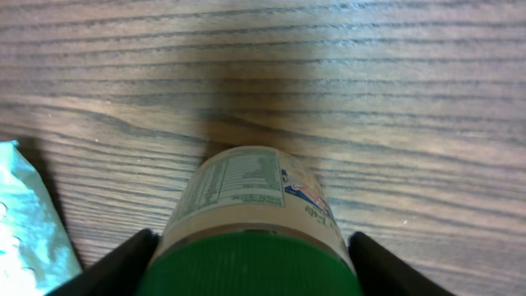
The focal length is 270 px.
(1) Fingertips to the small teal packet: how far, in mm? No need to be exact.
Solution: 122mm
